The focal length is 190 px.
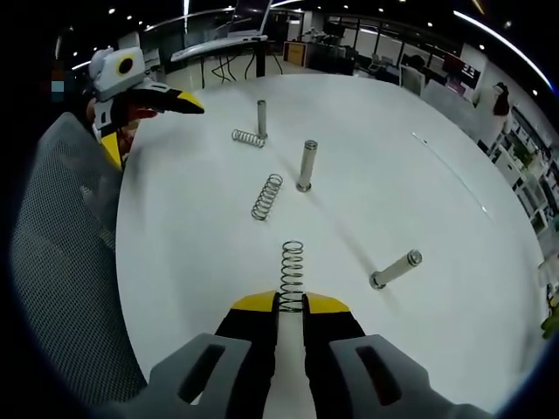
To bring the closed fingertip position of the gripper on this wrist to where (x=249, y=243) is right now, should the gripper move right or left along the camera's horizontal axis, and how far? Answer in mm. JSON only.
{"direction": "left", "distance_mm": 37}

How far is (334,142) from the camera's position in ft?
0.852

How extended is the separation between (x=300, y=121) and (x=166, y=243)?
0.894ft

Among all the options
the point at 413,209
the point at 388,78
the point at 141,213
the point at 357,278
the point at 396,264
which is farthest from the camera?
the point at 388,78

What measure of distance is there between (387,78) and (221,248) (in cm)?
484.5

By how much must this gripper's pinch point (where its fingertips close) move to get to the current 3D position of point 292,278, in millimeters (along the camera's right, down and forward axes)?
(0, -8, 19)

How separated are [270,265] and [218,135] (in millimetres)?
218

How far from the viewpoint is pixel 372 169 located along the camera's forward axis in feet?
0.755

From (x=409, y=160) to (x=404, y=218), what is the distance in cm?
14.1

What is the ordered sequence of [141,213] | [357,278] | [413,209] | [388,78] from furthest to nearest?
[388,78]
[413,209]
[141,213]
[357,278]

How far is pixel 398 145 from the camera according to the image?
0.283 m

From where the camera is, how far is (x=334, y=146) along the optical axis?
0.254 meters

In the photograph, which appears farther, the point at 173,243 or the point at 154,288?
the point at 173,243

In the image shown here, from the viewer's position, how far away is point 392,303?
0.131m

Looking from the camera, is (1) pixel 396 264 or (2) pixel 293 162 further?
(2) pixel 293 162

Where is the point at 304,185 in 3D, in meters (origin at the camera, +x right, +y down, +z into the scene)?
(0.019, -0.029, 0.193)

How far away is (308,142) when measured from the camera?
155 millimetres

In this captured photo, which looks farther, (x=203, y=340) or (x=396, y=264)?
(x=396, y=264)

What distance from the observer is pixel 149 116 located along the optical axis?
0.703 feet

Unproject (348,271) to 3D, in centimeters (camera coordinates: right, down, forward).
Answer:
(5.3, 5.1, 15.0)

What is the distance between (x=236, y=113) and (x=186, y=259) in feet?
0.914

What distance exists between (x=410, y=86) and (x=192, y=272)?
2.603m

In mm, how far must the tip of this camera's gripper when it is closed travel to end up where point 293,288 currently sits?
14

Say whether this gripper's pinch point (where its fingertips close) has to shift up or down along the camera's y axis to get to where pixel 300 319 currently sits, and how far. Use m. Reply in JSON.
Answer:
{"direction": "down", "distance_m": 0.021}

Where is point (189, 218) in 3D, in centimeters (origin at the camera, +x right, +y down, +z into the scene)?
(-10.0, 0.6, 17.0)

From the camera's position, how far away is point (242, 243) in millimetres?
160

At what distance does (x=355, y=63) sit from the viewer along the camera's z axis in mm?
3674
